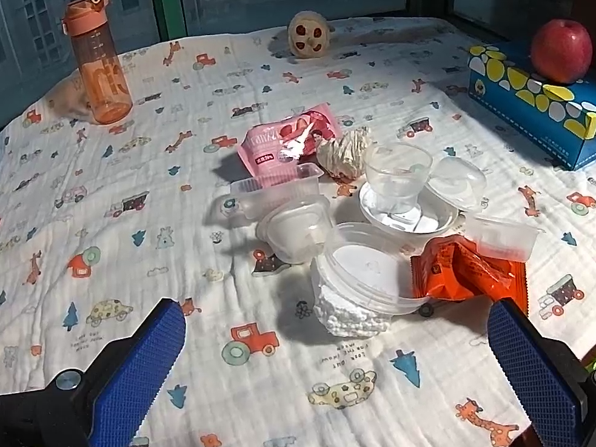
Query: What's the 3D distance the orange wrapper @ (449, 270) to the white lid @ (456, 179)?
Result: 0.133 m
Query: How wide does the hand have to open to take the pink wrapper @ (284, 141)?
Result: 0.049 m
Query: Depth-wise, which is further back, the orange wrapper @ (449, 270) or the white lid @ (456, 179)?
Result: the white lid
